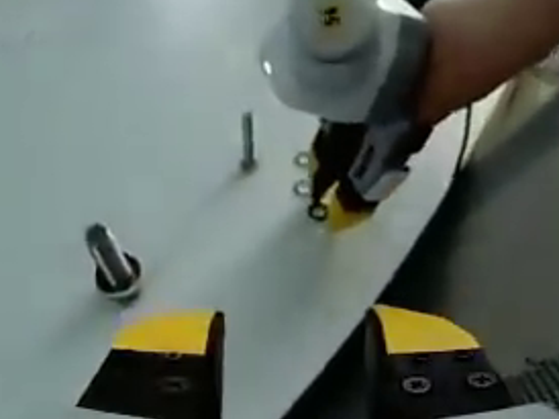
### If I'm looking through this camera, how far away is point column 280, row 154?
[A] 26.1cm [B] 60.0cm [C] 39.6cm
[C]

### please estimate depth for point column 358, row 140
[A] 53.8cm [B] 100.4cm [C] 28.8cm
[C]

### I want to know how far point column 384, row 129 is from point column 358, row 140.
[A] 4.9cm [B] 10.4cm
[A]

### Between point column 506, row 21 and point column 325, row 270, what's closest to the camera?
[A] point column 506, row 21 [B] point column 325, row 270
[A]

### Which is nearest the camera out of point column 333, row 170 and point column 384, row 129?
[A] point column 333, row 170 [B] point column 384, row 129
[B]

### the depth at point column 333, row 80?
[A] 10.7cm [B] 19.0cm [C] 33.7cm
[B]

